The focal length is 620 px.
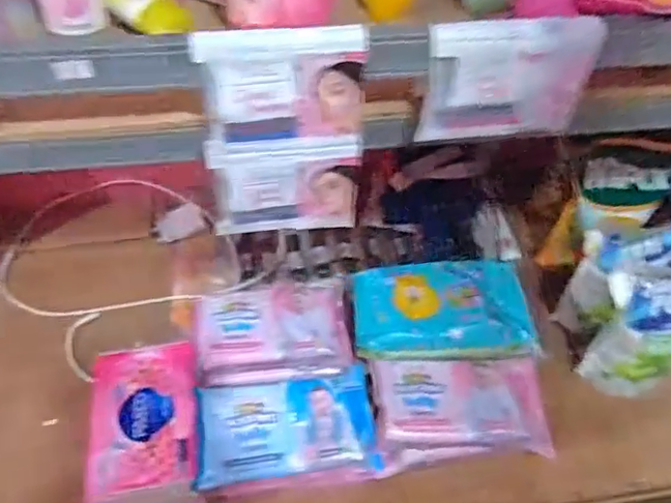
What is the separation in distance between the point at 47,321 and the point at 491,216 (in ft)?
2.015

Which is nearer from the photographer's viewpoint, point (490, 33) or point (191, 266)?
point (490, 33)

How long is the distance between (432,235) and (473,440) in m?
0.303

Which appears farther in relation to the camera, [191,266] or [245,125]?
[191,266]

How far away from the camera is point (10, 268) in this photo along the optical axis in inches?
33.15

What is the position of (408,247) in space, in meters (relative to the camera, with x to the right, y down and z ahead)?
(0.099, -0.006, 0.842)

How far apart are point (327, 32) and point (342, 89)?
40mm

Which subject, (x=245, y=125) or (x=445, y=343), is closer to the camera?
(x=245, y=125)

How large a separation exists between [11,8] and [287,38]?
0.251 metres

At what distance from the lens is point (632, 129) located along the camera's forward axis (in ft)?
2.386

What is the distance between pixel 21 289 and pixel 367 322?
48.4 cm

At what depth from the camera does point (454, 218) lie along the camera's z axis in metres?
0.863

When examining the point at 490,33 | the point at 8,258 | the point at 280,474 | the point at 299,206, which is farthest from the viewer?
the point at 8,258

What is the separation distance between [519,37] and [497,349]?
0.368 meters

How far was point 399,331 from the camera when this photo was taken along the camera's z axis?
681 mm

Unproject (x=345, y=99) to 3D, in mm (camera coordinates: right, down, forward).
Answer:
(7, -103, 417)

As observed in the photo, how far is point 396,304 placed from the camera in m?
0.695

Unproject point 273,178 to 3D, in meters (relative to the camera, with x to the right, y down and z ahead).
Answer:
(-0.045, -0.053, 0.448)

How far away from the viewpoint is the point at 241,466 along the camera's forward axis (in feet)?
2.022

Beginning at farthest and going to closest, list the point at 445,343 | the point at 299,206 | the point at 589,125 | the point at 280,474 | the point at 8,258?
the point at 8,258 > the point at 589,125 > the point at 445,343 > the point at 280,474 > the point at 299,206

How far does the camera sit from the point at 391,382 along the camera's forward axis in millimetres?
662

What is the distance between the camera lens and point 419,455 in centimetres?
66.0

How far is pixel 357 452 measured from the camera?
0.623 m
